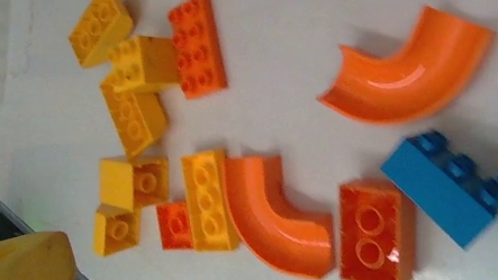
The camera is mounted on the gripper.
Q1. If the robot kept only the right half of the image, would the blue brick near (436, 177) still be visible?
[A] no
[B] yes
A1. [B]

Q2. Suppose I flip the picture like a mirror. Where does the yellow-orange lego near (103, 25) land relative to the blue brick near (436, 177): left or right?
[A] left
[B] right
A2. [B]

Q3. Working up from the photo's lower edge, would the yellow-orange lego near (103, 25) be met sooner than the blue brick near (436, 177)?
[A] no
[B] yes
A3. [A]

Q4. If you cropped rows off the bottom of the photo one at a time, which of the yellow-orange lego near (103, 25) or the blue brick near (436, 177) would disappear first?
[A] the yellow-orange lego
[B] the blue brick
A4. [B]

